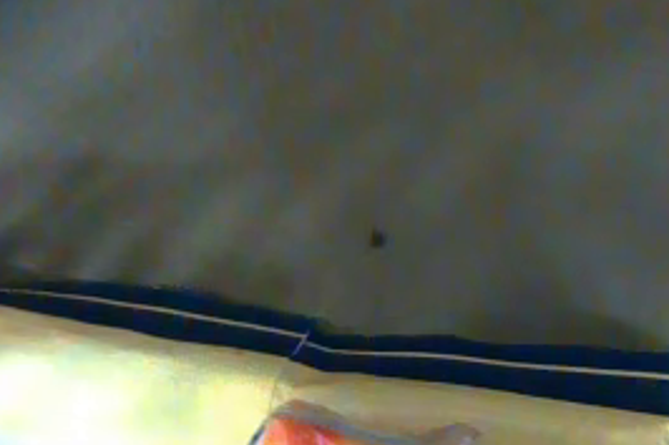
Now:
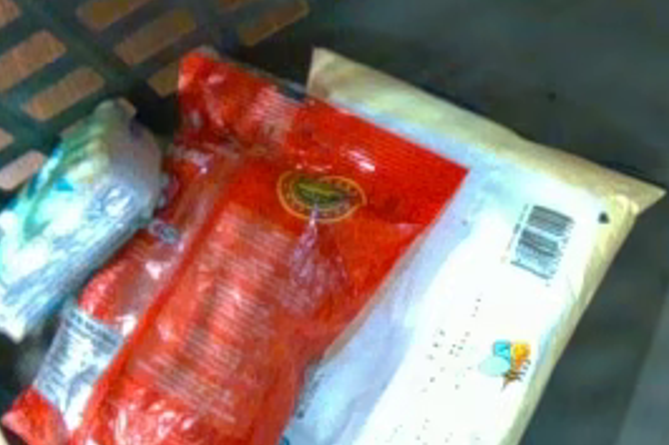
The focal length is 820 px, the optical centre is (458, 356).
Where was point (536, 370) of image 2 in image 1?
out of view
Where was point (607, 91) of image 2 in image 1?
[495, 198]
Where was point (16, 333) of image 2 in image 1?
out of view
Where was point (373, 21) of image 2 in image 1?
out of view
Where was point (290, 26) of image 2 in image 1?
out of view
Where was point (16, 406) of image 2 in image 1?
out of view
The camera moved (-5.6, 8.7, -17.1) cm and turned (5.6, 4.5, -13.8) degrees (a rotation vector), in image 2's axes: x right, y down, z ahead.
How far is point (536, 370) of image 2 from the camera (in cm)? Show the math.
In image 1: out of view, so can't triangulate
Depth ≈ 26.3 cm
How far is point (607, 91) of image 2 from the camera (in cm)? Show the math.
In image 1: (495, 198)
Lens distortion: small
Corrected for the turn = (495, 198) rotated by (-5.6, -4.5, 13.8) degrees = (458, 285)
Shift in y = 285 - 91 = 194 px
Pixels from centre = 285 - 356 = -71 px
Depth = (focal length · move down - pixels from centre · move ahead) / shift = (820 · 8.7 - (-71) · (-17.1)) / 194 = (7134 - 1214.1) / 194 = 5919.9 / 194 = 30.5 cm
